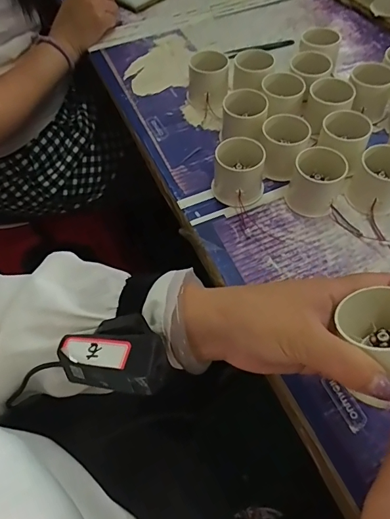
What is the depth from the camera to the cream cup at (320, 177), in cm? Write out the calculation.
Edge pixels: (327, 147), (304, 216)
True span across the line of sight: about 7.5 cm
Apparent span = sqrt((327 - 304)^2 + (216 - 147)^2) = 73 px
Focal length: about 400 px
Distance = focal length * true span / apparent span = 400 * 7.5 / 73 = 41.1 cm
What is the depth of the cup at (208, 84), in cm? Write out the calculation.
Edge pixels: (209, 50), (206, 113)
True span across the line of sight: about 8.1 cm
Apparent span = sqrt((209 - 206)^2 + (113 - 50)^2) = 63 px
Distance = focal length * true span / apparent span = 400 * 8.1 / 63 = 51.4 cm
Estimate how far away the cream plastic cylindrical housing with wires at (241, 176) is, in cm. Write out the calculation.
Edge pixels: (237, 136), (237, 207)
True span across the line of sight: about 7.5 cm
Apparent span = 207 - 136 = 71 px
Distance = focal length * true span / apparent span = 400 * 7.5 / 71 = 42.3 cm
